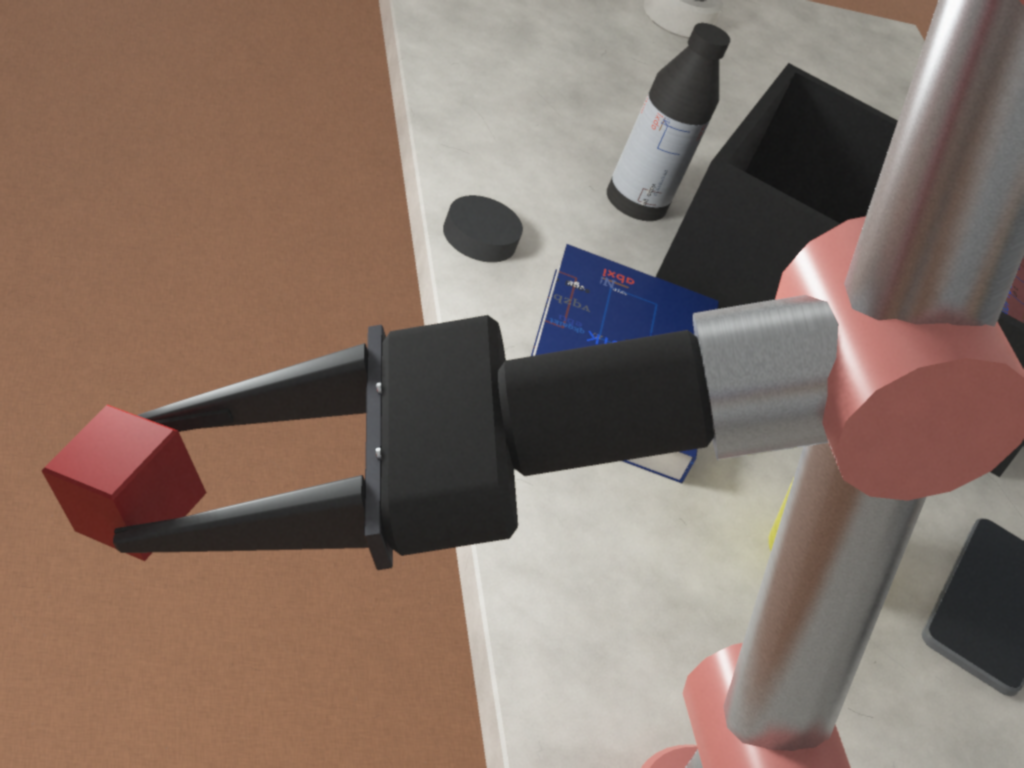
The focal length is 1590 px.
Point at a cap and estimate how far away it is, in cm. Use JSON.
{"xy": [482, 228], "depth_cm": 119.1}
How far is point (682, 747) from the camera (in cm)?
87.4
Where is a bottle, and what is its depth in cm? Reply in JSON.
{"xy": [669, 127], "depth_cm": 123.8}
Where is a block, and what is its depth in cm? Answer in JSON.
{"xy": [123, 476], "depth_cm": 57.1}
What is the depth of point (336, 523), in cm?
55.7
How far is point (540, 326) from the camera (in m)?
1.156
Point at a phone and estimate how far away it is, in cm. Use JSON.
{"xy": [983, 609], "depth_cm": 107.3}
